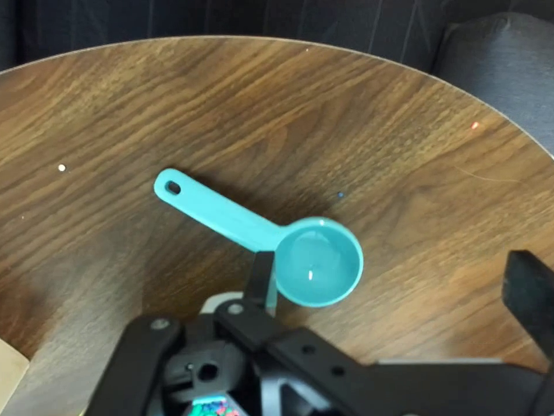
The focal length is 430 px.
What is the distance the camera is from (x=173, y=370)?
105mm

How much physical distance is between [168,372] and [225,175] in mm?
201

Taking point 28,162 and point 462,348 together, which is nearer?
point 28,162

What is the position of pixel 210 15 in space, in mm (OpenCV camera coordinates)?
(-179, -523, 1185)

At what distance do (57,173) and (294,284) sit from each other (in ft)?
0.539

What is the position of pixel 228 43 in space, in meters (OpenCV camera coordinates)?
(-0.028, -0.098, 0.259)

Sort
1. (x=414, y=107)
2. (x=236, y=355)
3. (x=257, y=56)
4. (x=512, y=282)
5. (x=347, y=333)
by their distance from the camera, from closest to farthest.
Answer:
(x=236, y=355), (x=512, y=282), (x=257, y=56), (x=414, y=107), (x=347, y=333)

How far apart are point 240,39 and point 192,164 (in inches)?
3.32

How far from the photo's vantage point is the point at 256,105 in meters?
0.275

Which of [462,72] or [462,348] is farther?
[462,72]

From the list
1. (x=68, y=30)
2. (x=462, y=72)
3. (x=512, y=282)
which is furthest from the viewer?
(x=68, y=30)

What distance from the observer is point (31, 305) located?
1.018 ft

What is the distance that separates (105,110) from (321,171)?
142 mm

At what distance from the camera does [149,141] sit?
0.278 m

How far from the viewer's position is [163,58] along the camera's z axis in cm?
25.9

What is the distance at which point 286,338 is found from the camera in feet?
0.313

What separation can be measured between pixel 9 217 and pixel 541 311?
29.8 cm

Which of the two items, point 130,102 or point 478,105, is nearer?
point 130,102

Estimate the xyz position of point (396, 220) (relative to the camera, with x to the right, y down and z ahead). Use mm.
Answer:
(92, 10, 322)

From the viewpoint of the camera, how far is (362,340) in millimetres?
366

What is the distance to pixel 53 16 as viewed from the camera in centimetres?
115.8

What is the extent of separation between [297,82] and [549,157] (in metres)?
0.204

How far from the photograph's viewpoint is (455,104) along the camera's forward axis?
0.950ft
